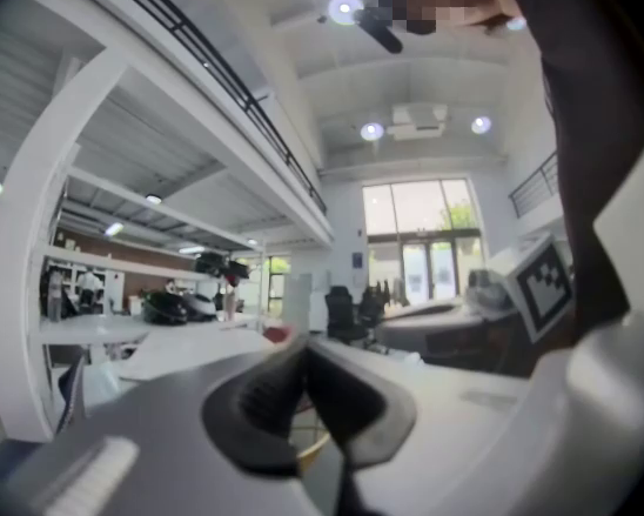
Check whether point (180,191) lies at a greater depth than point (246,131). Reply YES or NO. YES
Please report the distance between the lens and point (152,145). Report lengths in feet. I'd estimate 3.9 ft.
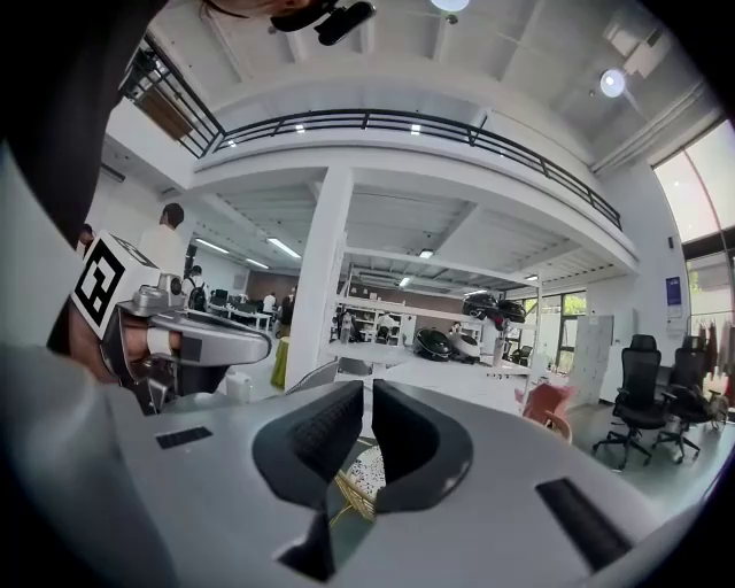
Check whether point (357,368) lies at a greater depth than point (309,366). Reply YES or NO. YES
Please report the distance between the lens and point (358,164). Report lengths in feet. I'd estimate 4.3 ft.
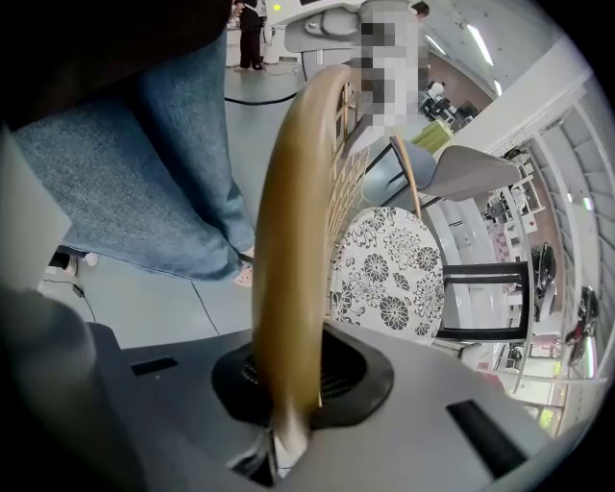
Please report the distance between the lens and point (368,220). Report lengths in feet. I'd estimate 1.2 ft.
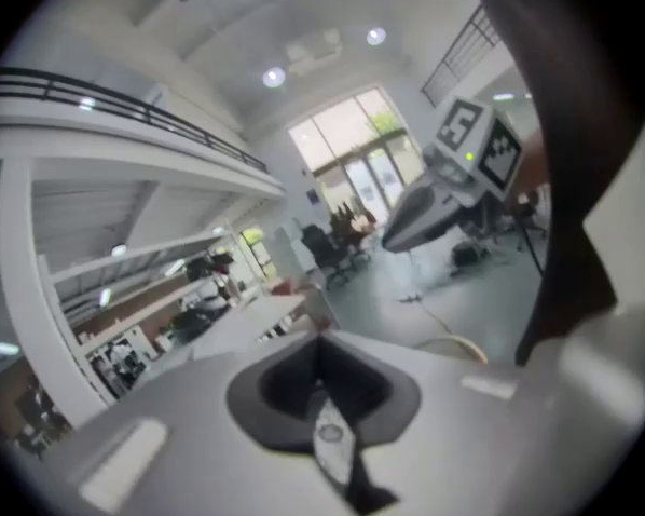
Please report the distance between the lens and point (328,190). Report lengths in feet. I'd estimate 13.0 ft.
